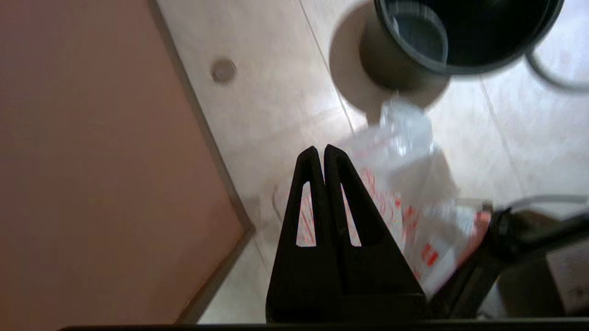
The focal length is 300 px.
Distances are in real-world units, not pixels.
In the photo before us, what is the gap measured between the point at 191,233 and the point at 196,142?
0.22m

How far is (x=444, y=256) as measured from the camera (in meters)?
0.52

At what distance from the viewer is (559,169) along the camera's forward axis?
2.148ft

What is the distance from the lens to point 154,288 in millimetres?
287

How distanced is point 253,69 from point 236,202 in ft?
0.98

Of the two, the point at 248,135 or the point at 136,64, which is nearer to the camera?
the point at 136,64

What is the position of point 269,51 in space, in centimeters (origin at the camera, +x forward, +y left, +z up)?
(66.9, 5.1, 26.6)

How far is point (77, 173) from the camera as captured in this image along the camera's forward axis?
9.85 inches

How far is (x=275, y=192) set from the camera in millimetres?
670

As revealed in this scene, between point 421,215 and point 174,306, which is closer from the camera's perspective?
point 174,306

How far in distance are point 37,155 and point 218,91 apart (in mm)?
482

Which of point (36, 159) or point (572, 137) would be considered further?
point (572, 137)

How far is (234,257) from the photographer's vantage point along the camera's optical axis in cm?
49.9

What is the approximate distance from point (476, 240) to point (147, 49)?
2.125ft

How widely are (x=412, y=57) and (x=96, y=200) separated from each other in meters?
0.40

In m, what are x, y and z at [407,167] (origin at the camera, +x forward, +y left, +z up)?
(0.577, -0.222, 0.007)

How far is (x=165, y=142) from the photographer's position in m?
0.44

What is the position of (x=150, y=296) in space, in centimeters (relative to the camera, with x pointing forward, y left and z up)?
(27.6, 13.1, -11.6)

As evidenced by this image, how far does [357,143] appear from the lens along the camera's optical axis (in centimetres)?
56.0

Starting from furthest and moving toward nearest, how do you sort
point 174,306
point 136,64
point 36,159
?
point 136,64 → point 174,306 → point 36,159

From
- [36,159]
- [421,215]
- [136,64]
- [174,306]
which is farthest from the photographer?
[421,215]

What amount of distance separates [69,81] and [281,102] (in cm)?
43.2

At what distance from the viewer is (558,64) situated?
0.64 metres
